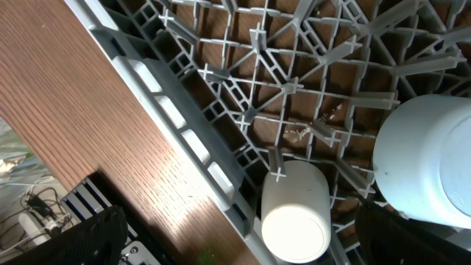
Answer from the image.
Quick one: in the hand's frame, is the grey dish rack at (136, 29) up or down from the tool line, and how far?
Up by 5.9 centimetres.

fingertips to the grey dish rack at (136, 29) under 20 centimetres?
No.

